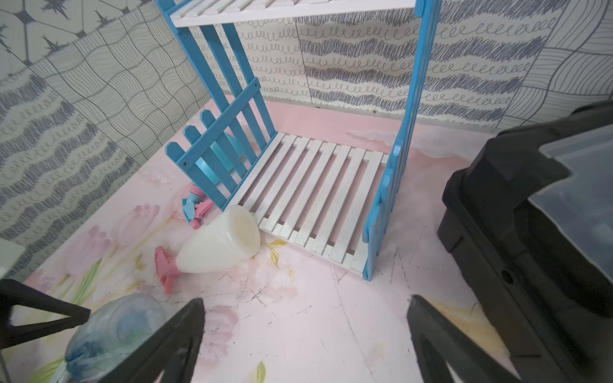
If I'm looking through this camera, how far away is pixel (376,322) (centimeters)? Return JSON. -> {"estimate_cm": 27.6}
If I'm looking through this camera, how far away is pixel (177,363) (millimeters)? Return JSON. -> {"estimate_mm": 80}
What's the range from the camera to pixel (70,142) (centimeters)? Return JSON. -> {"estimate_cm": 49.7}
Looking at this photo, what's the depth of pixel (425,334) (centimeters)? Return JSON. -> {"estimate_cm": 8.2}
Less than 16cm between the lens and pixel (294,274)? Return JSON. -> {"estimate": false}
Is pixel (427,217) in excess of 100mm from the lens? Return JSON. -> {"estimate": true}
